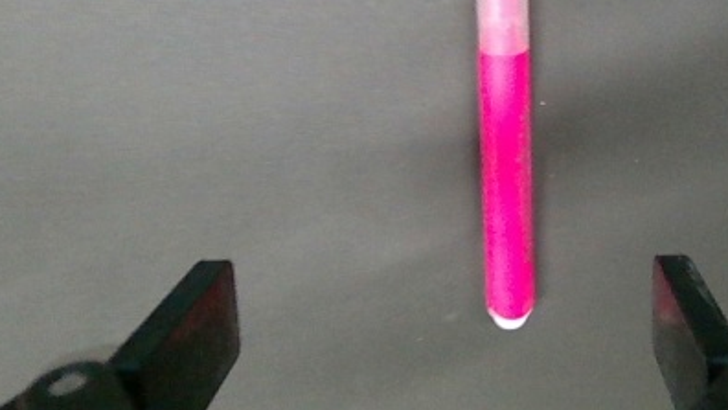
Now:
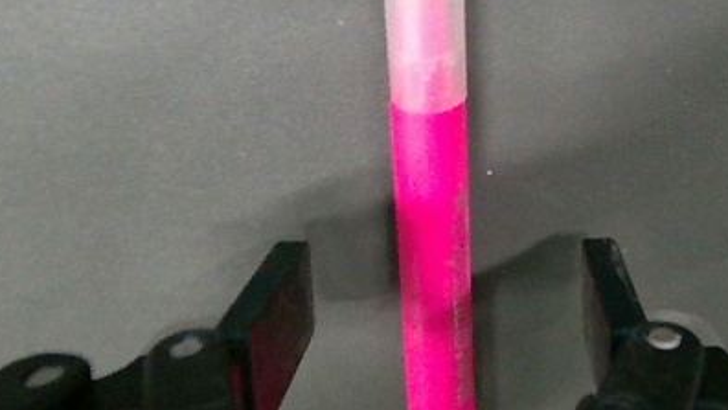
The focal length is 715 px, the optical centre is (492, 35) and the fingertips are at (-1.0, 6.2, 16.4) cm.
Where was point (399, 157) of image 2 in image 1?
[484, 86]
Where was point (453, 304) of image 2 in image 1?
[520, 191]
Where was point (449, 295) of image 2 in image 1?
[518, 184]
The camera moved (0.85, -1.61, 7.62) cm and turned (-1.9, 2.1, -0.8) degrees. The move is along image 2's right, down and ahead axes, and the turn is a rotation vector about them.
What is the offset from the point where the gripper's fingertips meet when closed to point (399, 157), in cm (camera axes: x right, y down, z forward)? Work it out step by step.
Match in image 1: (484, 86)
Lens distortion: small
Corrected for the turn = (484, 86) rotated by (1.9, -2.1, 0.8) degrees = (457, 62)
Shift in y = 62 − 157 = -95 px
Pixels from centre = 62 − 35 = 27 px
Depth = (focal length × move down − pixels from centre × move ahead) / shift = (715 × (-1.61) − 27 × 7.62) / (-95) = (-1151.15 − 205.74) / (-95) = -1356.89 / (-95) = 14.3 cm
Right of the camera = (x − centre x) × depth / focal length = (399 − 492) × 14.3 / 715 = -1.9 cm
Down from the camera = (y − centre y) × depth / focal length = (157 − 35) × 14.3 / 715 = 2.4 cm
Offset = (right, down, depth) − fingertips = (-1.9, 2.4, 14.3) − (-1.0, 6.2, 16.4) = (-0.9, -3.8, -2.1) cm
Would the fingertips close on that exact spot? no
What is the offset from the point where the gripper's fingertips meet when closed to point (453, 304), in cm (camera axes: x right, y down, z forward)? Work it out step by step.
Match in image 1: (520, 191)
Lens distortion: small
Corrected for the turn = (520, 191) rotated by (1.9, -2.1, 0.8) degrees = (492, 166)
Shift in y = 166 − 304 = -138 px
Pixels from centre = 166 − 35 = 131 px
Depth = (focal length × move down − pixels from centre × move ahead) / shift = (715 × (-1.61) − 131 × 7.62) / (-138) = (-1151.15 − 998.22) / (-138) = -2149.37 / (-138) = 15.6 cm
Right of the camera = (x − centre x) × depth / focal length = (453 − 492) × 15.6 / 715 = -0.9 cm
Down from the camera = (y − centre y) × depth / focal length = (304 − 35) × 15.6 / 715 = 5.9 cm
Offset = (right, down, depth) − fingertips = (-0.9, 5.9, 15.6) − (-1.0, 6.2, 16.4) = (0.1, -0.3, -0.8) cm
Would the fingertips close on that exact spot? yes
